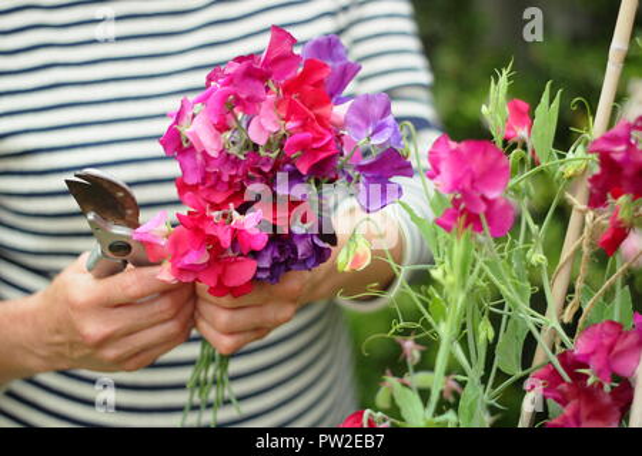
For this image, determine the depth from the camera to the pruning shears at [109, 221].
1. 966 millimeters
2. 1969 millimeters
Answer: 1
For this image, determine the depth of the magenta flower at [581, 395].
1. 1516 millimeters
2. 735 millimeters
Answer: 2
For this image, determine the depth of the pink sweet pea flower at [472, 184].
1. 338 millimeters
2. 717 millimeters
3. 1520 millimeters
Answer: 2
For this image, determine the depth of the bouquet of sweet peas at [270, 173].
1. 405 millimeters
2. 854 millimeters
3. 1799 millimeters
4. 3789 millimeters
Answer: 2
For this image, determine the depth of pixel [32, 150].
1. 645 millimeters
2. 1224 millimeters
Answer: 2
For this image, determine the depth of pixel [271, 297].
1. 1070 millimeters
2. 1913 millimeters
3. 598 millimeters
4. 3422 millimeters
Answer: 1
